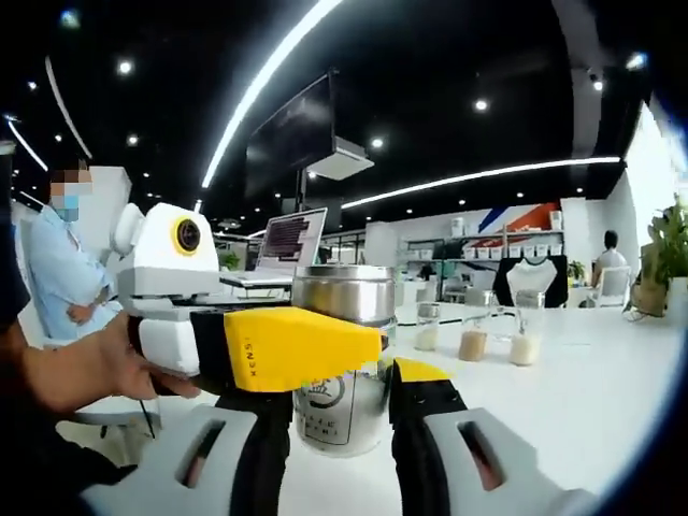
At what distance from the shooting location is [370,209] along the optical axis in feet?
18.546

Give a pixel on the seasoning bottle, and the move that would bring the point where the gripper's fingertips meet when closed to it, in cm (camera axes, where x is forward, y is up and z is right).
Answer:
[342,411], offset (-5.2, -0.6, -1.1)

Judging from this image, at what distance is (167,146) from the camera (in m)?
2.803

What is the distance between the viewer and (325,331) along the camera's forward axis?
0.196 ft

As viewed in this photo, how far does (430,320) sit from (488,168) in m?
4.034

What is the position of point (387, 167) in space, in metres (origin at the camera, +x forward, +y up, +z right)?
(4.033, 1.722, 0.882)

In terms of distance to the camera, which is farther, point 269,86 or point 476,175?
point 476,175

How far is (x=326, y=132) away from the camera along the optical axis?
618 mm

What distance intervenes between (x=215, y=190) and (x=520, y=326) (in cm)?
596.9

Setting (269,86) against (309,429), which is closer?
(309,429)

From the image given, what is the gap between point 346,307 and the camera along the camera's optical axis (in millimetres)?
76

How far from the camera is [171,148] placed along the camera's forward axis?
2.903 meters

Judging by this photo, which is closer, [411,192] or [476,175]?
[476,175]

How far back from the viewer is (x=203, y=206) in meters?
5.591

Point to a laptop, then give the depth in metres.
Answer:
[282, 249], 0.839 metres

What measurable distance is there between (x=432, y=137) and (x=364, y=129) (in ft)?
3.443

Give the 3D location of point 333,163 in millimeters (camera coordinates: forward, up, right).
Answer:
(3250, 1422, -114)

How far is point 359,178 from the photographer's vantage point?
182.51 inches

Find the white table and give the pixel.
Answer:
(581, 409)

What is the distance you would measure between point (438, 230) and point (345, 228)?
2481mm
